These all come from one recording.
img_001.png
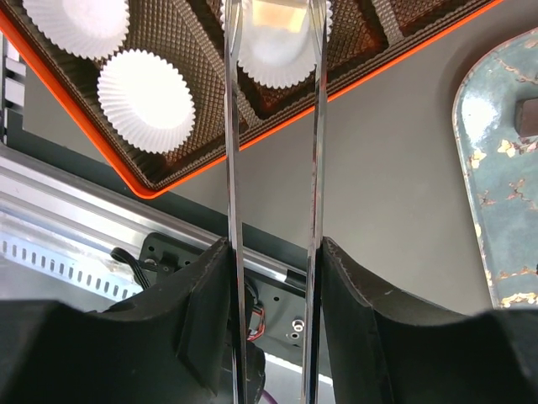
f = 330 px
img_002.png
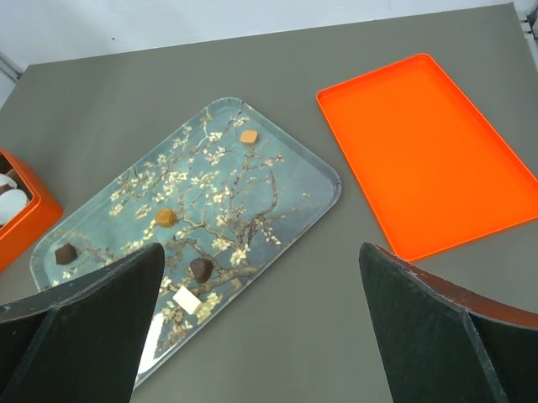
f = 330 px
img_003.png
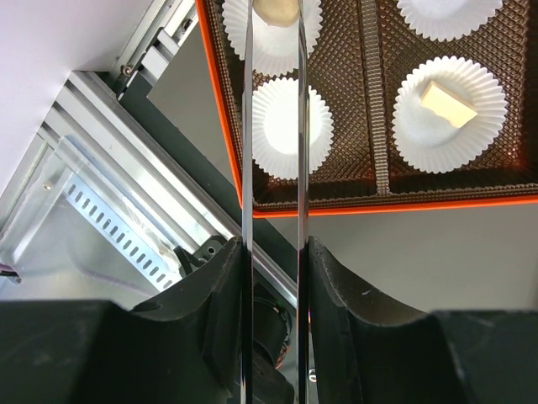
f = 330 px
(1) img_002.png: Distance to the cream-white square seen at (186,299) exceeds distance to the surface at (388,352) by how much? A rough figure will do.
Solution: 321 mm
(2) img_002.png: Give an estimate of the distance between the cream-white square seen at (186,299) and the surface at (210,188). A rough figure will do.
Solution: 178 mm
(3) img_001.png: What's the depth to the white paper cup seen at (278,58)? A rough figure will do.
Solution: 235 mm
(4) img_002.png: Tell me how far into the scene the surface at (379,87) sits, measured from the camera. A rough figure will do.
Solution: 552 mm
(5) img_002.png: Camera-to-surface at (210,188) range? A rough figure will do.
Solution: 528 mm
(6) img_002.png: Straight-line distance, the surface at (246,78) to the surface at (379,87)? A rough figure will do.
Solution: 253 mm
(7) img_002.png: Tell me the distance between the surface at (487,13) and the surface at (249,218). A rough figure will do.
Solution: 555 mm
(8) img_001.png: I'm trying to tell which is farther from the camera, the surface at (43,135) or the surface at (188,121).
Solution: the surface at (43,135)
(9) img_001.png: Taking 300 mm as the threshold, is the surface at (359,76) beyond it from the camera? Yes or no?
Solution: no
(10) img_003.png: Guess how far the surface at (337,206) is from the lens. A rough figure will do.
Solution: 242 mm
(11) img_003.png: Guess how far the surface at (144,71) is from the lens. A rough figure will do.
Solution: 322 mm
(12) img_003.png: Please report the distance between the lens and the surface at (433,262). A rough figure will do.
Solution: 291 mm
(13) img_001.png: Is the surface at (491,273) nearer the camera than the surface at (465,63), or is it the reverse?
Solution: the surface at (465,63)
